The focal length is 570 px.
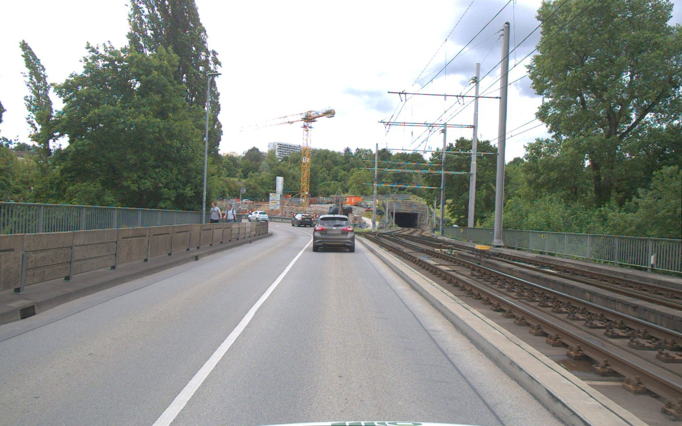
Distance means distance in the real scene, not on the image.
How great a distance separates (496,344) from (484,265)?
12868 millimetres

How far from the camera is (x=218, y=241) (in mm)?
23100

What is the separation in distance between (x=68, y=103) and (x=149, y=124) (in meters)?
6.39

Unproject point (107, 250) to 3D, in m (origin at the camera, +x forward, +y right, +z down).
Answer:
(11.60, -4.84, 0.80)

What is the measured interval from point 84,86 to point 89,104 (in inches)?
62.6

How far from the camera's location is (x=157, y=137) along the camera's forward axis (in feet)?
95.5

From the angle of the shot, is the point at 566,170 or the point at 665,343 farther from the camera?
the point at 566,170

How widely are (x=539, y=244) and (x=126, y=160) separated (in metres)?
21.3

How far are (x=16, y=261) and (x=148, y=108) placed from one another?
74.7ft

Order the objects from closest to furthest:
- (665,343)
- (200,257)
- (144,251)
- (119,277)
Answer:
(665,343)
(119,277)
(144,251)
(200,257)

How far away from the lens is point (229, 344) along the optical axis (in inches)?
259

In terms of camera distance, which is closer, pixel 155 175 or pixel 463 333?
pixel 463 333

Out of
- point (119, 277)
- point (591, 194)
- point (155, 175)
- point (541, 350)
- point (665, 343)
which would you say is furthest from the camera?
point (591, 194)

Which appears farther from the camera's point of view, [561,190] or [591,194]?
[561,190]

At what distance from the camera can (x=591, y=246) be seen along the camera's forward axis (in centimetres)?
2142

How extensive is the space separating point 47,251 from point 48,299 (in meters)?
0.95

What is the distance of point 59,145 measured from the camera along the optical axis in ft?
109

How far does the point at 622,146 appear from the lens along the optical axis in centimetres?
5204

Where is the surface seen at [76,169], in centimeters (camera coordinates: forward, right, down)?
(3396, -1597, -227)

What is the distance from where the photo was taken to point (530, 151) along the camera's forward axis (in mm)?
58459

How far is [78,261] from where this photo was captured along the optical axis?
1031 cm

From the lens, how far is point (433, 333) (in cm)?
751

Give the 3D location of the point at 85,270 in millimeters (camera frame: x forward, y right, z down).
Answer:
(10534, -4803, 1062)
